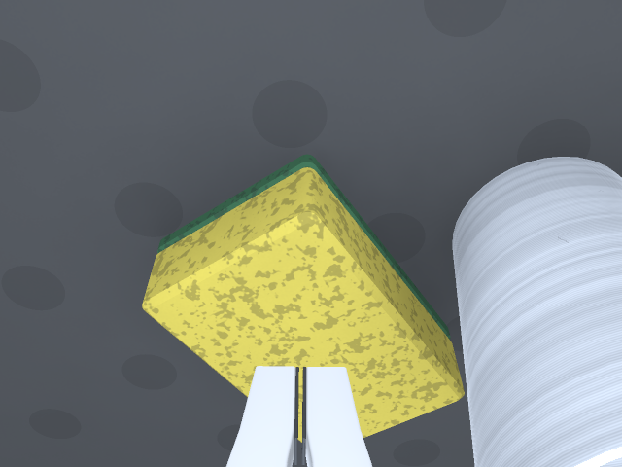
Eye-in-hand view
Input: Find the depth of the cup at (543, 314). [m] Roughly is fine. Digits only.
Output: 0.13
Input: Need depth of the sponge at (303, 298) from the camera. [m] Roughly is fine. Digits only.
Output: 0.17
Input: Let me check the distance from the sponge at (303, 298) to the cup at (543, 314). [m] Roughly is fine. Digits only.
Output: 0.06
Input: The spot at (259, 243) or the spot at (98, 265), farther from camera?
Output: spot at (98, 265)
